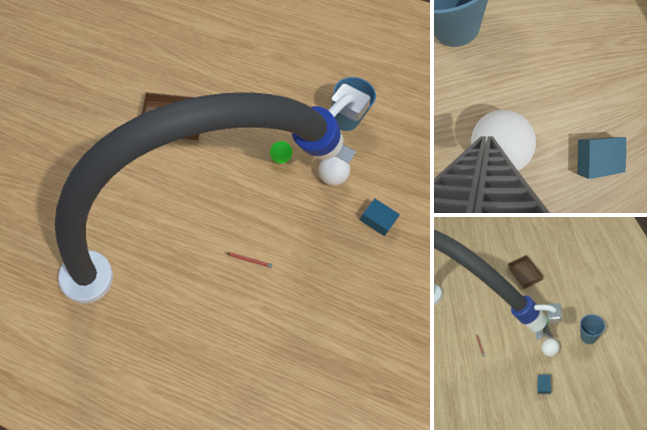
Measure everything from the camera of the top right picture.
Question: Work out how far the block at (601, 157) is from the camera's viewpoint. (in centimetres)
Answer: 19.0

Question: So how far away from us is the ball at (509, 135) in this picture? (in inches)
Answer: 5.3

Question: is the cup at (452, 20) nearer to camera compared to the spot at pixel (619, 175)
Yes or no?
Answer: yes

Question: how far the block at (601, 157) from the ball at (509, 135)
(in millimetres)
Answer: 110

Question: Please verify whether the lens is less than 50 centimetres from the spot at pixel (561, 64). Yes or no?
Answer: yes

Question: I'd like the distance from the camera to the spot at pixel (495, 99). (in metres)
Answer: 0.190

